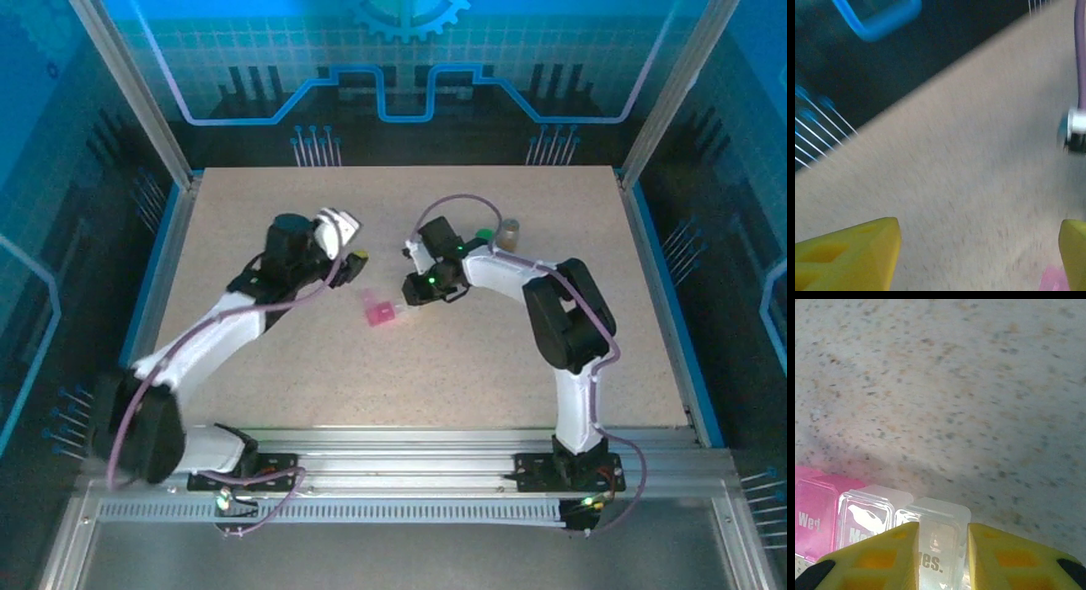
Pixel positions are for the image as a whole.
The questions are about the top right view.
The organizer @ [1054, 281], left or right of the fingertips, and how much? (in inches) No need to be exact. 3 inches to the right.
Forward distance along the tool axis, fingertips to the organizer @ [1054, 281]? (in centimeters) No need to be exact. 10 centimeters.
